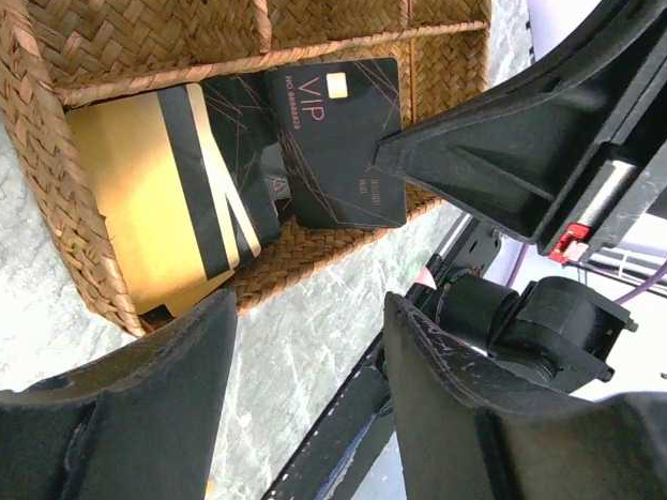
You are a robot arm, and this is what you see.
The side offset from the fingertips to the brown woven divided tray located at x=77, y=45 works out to 4 inches to the left.
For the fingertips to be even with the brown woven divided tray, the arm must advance 4 inches.
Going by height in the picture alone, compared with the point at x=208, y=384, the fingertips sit higher.
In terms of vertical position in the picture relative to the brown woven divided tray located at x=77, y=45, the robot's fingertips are further down.
